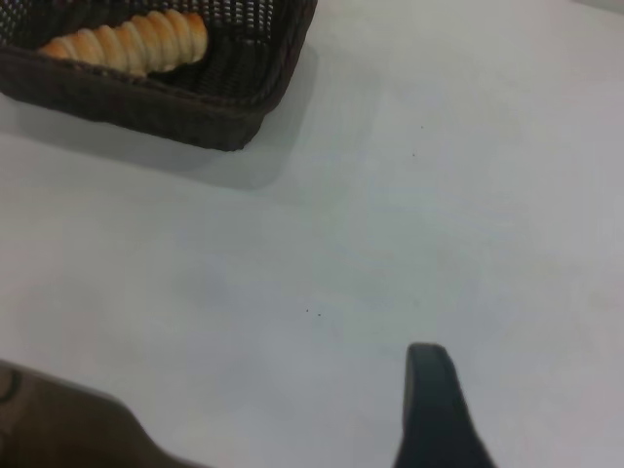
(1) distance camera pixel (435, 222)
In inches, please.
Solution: Approx. 20.2 inches.
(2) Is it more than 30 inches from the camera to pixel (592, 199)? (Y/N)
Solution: N.
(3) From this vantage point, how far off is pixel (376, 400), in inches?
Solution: Approx. 16.9 inches.
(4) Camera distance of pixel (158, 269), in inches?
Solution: Approx. 18.5 inches.
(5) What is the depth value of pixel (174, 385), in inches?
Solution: Approx. 16.7 inches.
